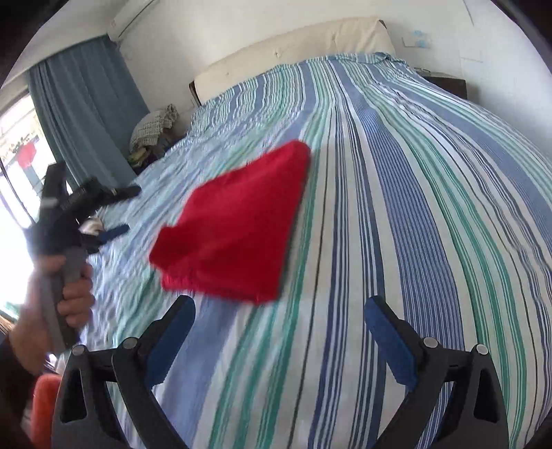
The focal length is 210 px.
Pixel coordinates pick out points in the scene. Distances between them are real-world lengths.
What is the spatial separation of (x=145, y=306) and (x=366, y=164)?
35.6cm

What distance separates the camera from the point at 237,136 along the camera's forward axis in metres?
0.711

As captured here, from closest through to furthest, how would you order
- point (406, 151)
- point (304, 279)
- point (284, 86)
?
point (304, 279) < point (406, 151) < point (284, 86)

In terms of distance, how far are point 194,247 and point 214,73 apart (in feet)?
5.816

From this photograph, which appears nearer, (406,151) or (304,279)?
(304,279)

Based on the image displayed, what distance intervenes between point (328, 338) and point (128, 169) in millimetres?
2174

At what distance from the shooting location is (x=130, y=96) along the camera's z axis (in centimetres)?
158.0

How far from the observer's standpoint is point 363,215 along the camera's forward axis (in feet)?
0.665

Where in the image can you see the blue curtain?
(86,104)

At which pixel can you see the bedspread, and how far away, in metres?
[414, 207], 0.183 metres

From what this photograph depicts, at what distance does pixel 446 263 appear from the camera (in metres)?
0.133

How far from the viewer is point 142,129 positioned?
164.0 centimetres

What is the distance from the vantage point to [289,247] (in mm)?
210

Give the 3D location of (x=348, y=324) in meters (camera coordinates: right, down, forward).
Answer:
(0.051, 0.063, 0.136)

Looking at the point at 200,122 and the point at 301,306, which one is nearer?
the point at 301,306

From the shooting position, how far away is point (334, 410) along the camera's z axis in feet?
0.317

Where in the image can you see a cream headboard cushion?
(293,45)

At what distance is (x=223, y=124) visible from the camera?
1.082m

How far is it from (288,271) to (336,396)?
0.377 feet

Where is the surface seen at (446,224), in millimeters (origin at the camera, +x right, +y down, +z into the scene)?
(163, -12, 155)
